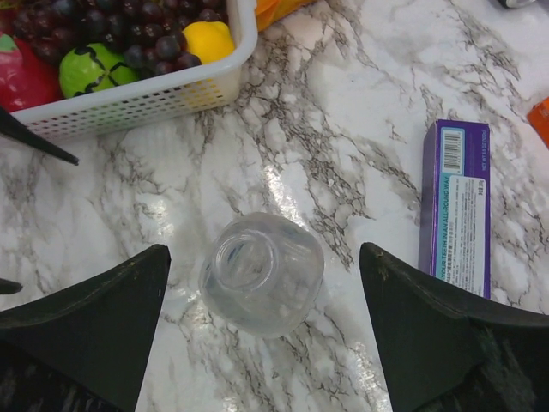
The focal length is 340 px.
<question>If tape were laid horizontally from the left edge of the picture, which would it reach using less tape, the yellow lemon seen at column 210, row 43 or the red fruit seen at column 29, row 83?</question>
<answer>The red fruit</answer>
<question>If this image were spun half a turn, would the gripper appear left of the yellow lemon seen at column 210, row 43?</question>
<answer>Yes</answer>
